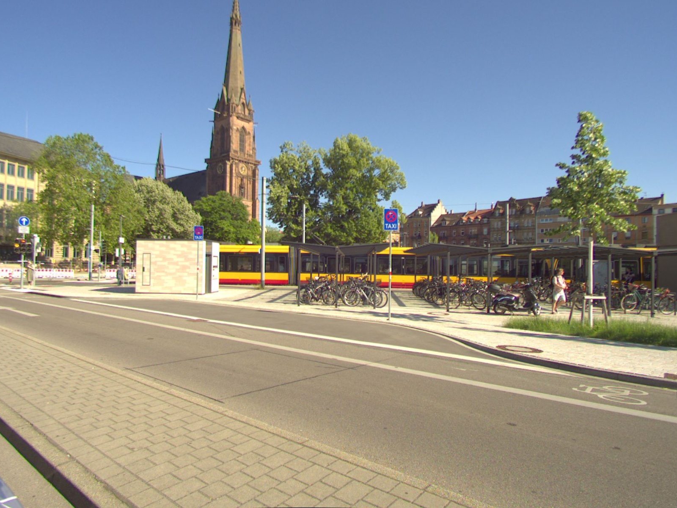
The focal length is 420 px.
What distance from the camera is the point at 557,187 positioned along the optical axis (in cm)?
1279

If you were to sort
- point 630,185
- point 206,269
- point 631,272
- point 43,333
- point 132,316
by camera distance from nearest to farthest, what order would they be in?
point 43,333, point 630,185, point 132,316, point 206,269, point 631,272

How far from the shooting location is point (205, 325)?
1122cm

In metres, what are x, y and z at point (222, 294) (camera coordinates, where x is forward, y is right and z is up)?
(24.16, -6.76, -2.26)

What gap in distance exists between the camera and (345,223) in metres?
60.4

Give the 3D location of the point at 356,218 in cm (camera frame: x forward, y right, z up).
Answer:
(6318, 256, 518)

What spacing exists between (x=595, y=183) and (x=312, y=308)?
32.7 feet

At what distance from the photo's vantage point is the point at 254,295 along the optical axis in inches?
914

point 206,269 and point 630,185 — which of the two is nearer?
point 630,185

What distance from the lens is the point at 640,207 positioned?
11402 mm

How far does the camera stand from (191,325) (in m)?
10.8

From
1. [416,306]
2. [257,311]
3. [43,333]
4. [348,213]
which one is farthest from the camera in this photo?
[348,213]

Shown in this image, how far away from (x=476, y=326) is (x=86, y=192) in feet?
207

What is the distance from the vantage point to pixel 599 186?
1184cm

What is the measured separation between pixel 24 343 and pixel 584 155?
13.8 meters

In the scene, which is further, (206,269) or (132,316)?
(206,269)

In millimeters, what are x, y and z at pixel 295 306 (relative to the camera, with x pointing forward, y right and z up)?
(17152, -1784, -2069)

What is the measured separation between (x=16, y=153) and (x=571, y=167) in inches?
3485

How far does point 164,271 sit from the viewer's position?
21.7m

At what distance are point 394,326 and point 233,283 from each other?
2392 centimetres

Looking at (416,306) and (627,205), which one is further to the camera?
(416,306)

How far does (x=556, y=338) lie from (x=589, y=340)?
0.66 meters

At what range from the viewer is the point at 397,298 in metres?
22.3
